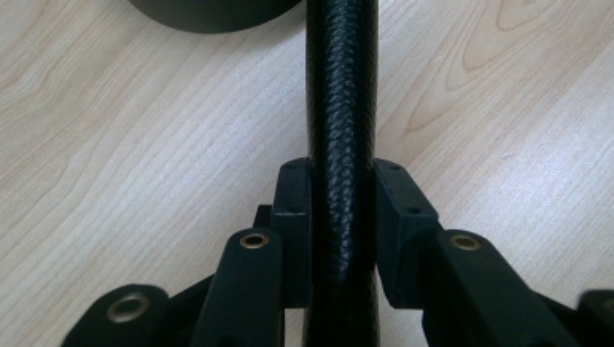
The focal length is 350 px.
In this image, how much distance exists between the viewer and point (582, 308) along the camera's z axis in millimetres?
57

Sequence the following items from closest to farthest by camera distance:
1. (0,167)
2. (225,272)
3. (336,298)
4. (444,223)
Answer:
(225,272) → (336,298) → (444,223) → (0,167)

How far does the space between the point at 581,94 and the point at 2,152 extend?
0.316 meters

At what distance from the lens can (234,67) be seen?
7.58 inches

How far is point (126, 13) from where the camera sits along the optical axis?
0.663 ft

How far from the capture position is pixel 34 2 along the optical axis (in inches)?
8.17

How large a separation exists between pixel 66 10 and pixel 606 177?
31.3 cm

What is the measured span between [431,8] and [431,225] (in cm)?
15.9

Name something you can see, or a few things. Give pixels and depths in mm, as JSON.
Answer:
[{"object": "case", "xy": [342, 96], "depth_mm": 98}]

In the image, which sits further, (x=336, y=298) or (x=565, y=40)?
(x=565, y=40)

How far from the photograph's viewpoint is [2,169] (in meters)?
0.192

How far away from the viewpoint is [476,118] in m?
0.179

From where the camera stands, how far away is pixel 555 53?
0.181 metres

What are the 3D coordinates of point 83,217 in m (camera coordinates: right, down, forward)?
(-0.121, 0.024, 0.185)

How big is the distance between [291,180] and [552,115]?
15.6 cm

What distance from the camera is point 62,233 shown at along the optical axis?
18.4 centimetres

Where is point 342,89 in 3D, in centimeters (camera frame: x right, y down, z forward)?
(1.0, -2.4, 9.8)

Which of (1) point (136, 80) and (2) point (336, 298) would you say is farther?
(1) point (136, 80)
